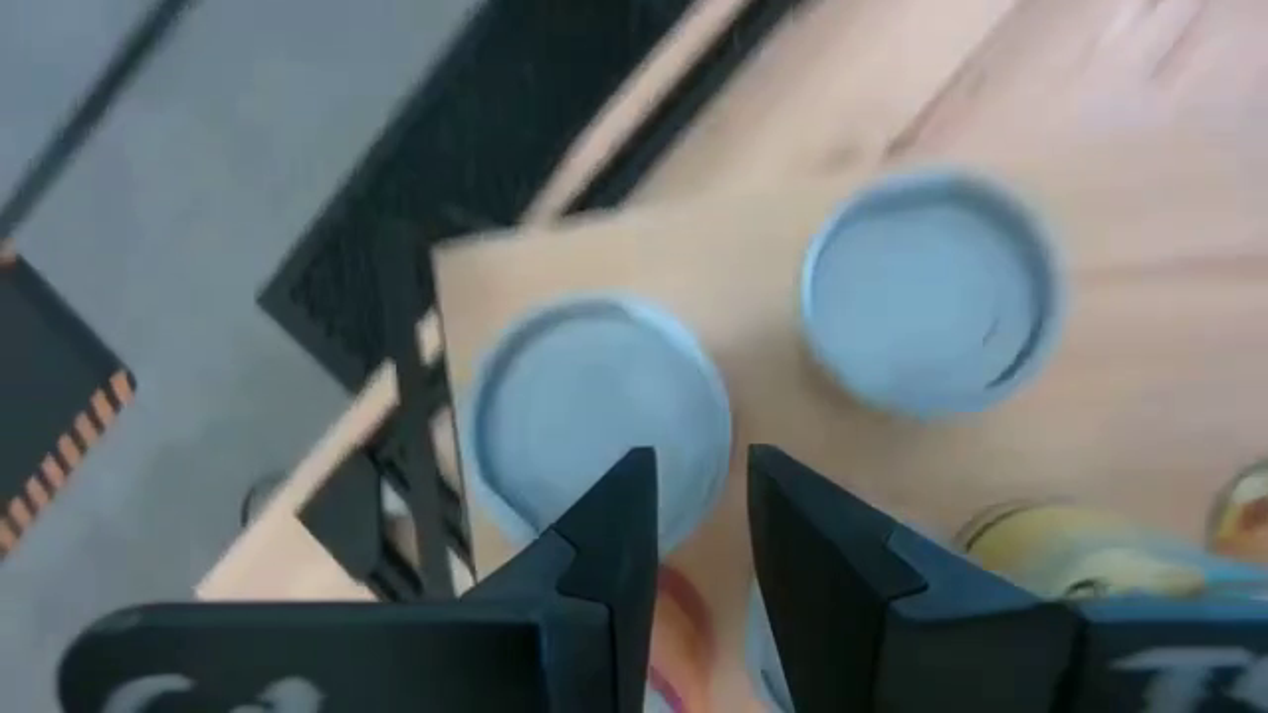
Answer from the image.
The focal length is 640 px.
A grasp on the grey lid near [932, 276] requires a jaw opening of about 63 mm.
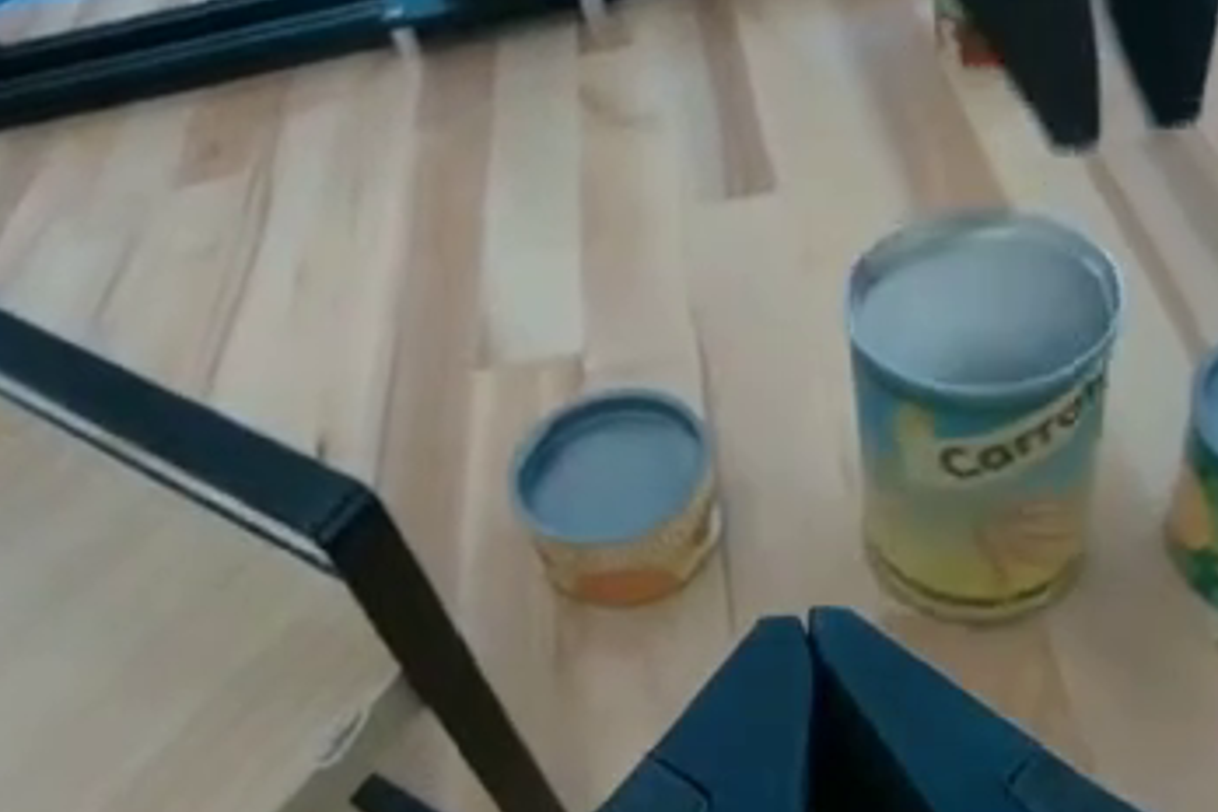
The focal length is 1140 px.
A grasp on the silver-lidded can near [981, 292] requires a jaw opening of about 59 mm.
